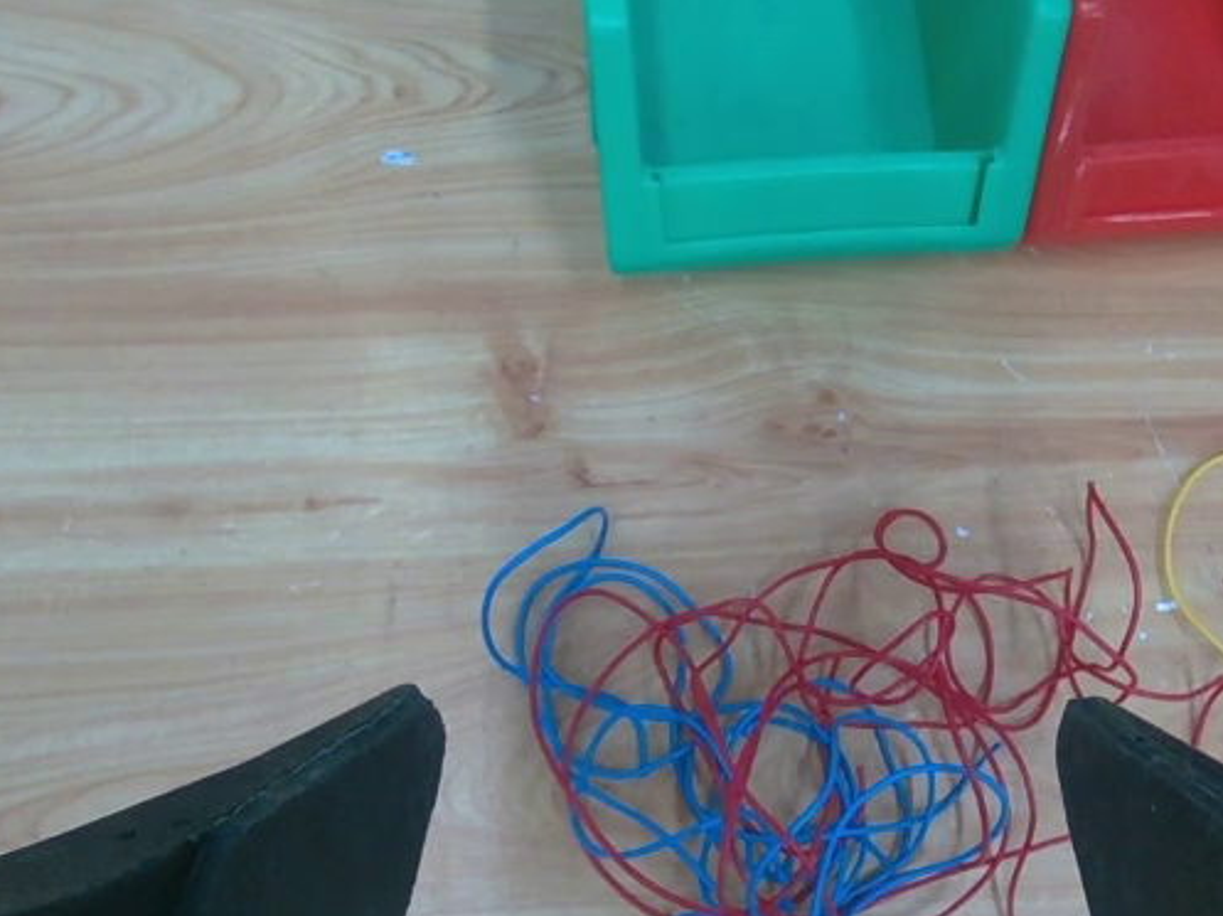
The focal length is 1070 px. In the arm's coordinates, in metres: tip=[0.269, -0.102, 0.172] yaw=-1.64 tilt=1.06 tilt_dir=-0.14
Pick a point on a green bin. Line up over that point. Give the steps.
Green bin: pixel (815, 198)
Spot straight below the gripper: (682, 741)
Error right in the image ≈ 0.029 m
Error up in the image ≈ 0.146 m
Image right, in the arm's axes = (cos(yaw), sin(yaw)) = (cos(-1.64), sin(-1.64)) = (-0.069, -0.998)
Image up, in the arm's axes = (-sin(yaw), cos(yaw)) = (0.998, -0.069)
Move = error right * image right + error up * image up = 0.029 * (-0.069, -0.998) + 0.146 * (0.998, -0.069) = (0.144, -0.039) m
New position = tip + move = (0.269, -0.102) + (0.144, -0.039) = (0.413, -0.141) m
Distance to move = sqrt(0.144^2 + (-0.039)^2) = 0.149 m
Lined up before the move (within 0.02 m)? 0.149 >= 0.02, so no
